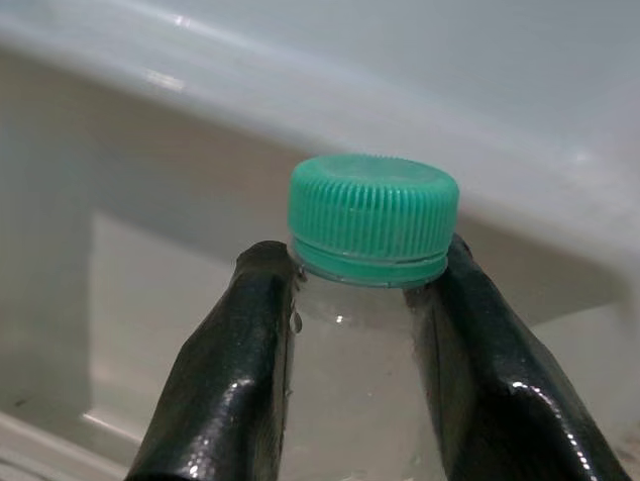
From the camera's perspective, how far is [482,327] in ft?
0.206

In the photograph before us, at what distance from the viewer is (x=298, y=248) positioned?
0.243 feet

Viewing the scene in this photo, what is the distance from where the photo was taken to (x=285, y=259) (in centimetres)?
8.0

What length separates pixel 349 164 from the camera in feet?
0.260

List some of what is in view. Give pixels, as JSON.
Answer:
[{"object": "clear bottle", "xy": [353, 393]}]

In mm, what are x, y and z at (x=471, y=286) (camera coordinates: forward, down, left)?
(71, 8, -27)

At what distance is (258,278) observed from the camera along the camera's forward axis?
7.3 cm

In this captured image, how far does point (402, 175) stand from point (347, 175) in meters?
0.011

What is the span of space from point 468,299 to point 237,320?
3.8 centimetres

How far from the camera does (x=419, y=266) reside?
2.73 inches

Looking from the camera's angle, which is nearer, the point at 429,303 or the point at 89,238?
the point at 429,303

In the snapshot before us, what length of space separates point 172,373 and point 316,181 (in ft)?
0.125

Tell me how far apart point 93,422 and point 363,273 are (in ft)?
0.909

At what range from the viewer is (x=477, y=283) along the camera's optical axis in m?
0.072

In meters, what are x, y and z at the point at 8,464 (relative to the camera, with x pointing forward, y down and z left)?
(0.224, 0.125, 0.174)

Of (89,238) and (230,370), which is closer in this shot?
(230,370)

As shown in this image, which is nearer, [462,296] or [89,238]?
[462,296]

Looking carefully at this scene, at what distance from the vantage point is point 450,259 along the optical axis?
3.14 inches
